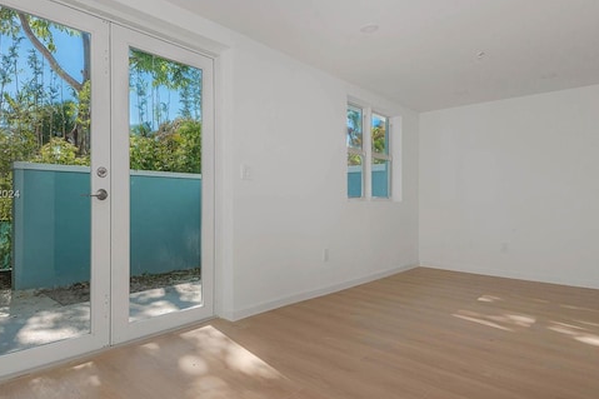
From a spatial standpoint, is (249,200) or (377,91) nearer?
(249,200)

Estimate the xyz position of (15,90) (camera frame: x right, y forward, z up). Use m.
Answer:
(-1.69, 2.09, 0.65)

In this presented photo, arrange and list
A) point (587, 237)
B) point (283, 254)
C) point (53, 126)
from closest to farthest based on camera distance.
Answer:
point (53, 126), point (283, 254), point (587, 237)

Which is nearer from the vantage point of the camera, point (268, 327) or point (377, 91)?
point (268, 327)

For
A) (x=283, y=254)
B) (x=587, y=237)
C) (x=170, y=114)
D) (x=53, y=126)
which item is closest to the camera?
(x=53, y=126)

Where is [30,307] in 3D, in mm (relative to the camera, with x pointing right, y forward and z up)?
(-1634, 2161, -653)

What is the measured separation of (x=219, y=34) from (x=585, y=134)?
4613mm

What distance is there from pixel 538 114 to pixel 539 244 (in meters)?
1.70

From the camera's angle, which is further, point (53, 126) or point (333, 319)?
point (333, 319)

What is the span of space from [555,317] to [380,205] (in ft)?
7.43

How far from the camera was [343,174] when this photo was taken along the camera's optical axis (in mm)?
4580

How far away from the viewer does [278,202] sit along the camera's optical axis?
367 centimetres

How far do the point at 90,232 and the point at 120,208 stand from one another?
257 mm

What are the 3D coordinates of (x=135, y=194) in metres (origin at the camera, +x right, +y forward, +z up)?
(-1.21, 2.69, 0.04)

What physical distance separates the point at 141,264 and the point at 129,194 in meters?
0.54

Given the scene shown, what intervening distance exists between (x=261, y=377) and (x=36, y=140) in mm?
1968

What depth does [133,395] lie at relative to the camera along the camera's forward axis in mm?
1919

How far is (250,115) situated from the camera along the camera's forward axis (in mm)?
3398

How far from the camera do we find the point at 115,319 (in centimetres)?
253

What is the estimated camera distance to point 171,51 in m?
2.93

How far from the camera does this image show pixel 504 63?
4133 mm

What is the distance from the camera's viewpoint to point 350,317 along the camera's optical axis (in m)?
3.46

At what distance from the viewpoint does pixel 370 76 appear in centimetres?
453
